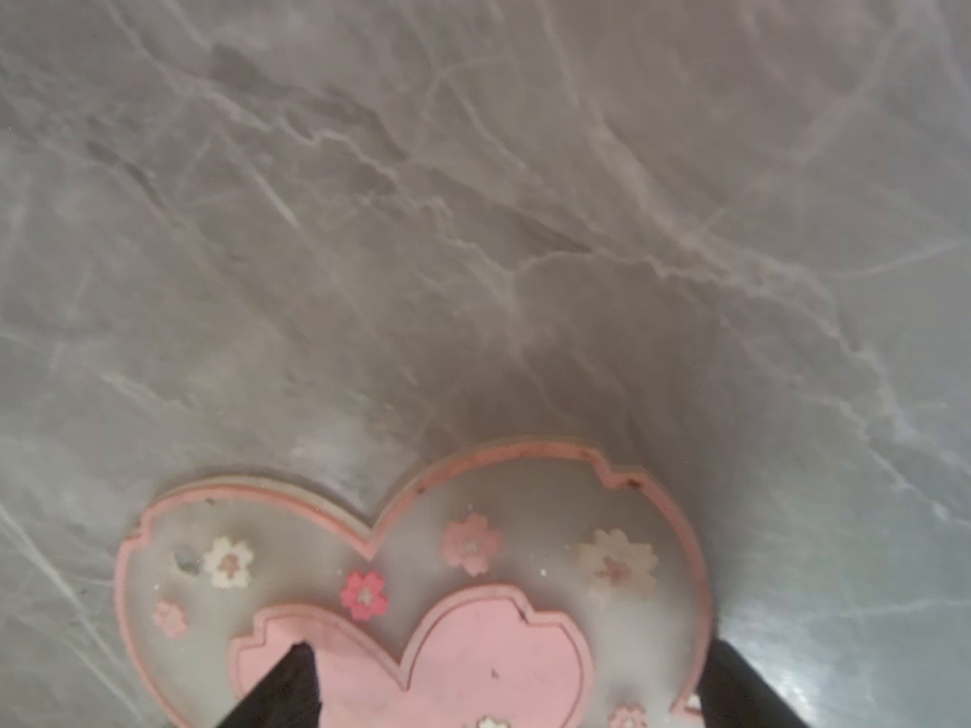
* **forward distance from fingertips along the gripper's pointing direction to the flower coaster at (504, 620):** 7 mm
